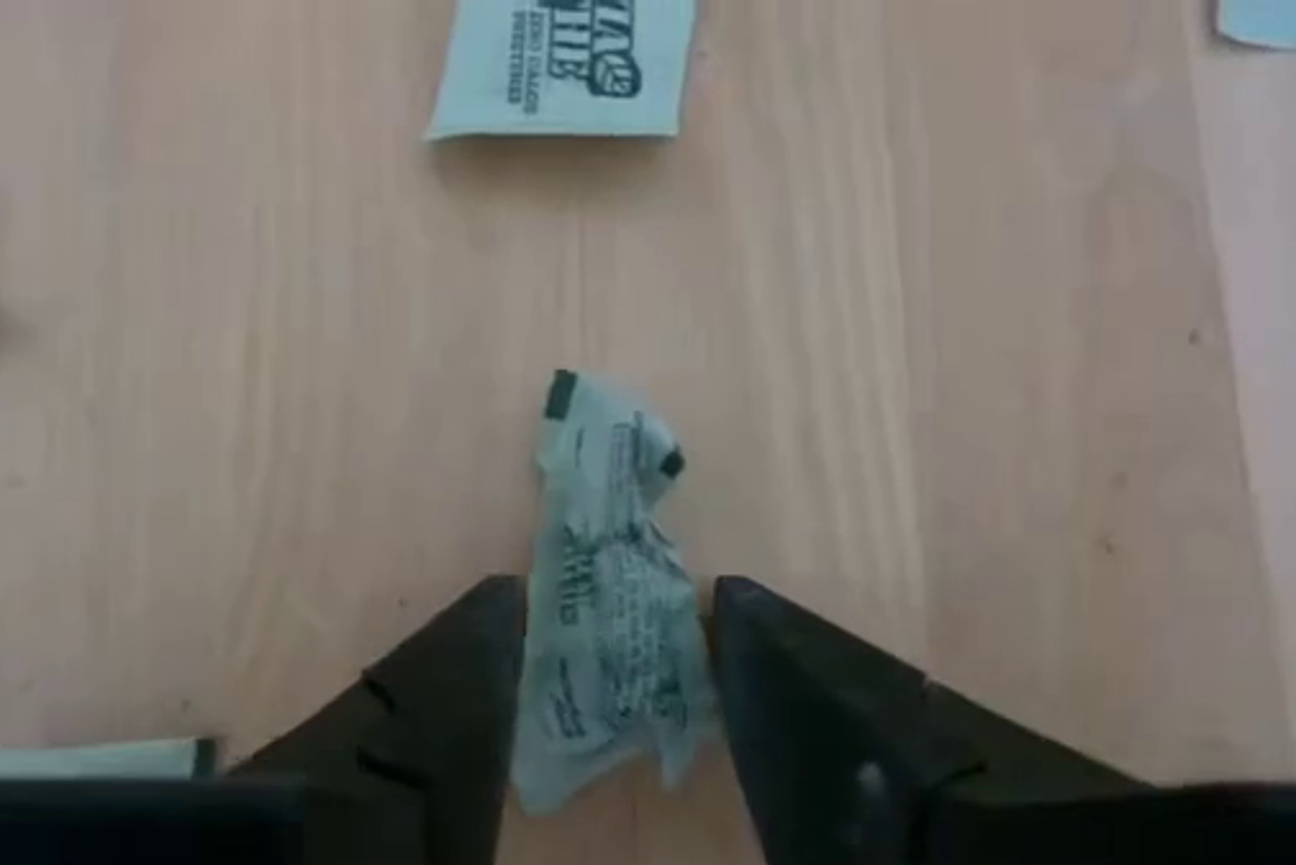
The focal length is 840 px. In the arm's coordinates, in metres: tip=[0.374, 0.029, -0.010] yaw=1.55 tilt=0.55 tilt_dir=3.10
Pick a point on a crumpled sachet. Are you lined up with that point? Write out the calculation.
Crumpled sachet: pixel (609, 555)
Going straight down, the gripper lands at: (610, 605)
Error right in the image ≈ 0.000 m
Error up in the image ≈ 0.007 m
Image right, in the arm's axes = (cos(yaw), sin(yaw)) = (cos(1.55), sin(1.55)) = (0.021, 1.000)
Image up, in the arm's axes = (-sin(yaw), cos(yaw)) = (-1.000, 0.021)
Move = error right × image right + error up × image up = 0.000 × (0.021, 1.000) + 0.007 × (-1.000, 0.021) = (-0.007, 0.000) m
Goal = tip + move = (0.374, 0.029) + (-0.007, 0.000) = (0.367, 0.029) m
Length of the move = √((-0.007)² + 0.000²) = 0.007 m
Lined up (within 0.02 m)? 0.007 < 0.02, so yes
